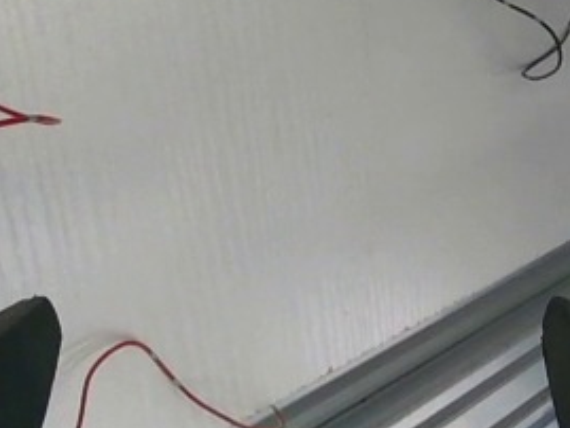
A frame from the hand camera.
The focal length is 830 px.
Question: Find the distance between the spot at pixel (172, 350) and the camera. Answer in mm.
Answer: 279

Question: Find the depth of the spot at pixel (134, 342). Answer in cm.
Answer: 26.8

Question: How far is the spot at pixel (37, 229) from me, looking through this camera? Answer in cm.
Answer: 23.8

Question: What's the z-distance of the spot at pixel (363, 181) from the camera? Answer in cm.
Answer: 31.7

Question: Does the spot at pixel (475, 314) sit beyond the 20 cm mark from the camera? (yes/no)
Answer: Yes

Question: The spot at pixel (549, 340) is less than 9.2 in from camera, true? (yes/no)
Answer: Yes

